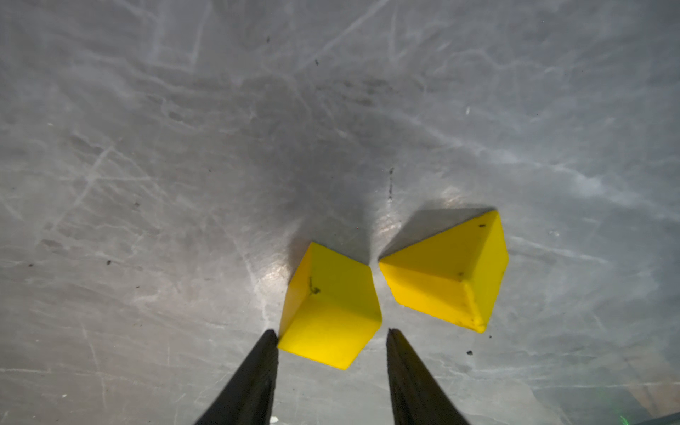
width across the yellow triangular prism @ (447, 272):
5 cm
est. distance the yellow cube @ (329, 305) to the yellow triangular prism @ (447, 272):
4 cm
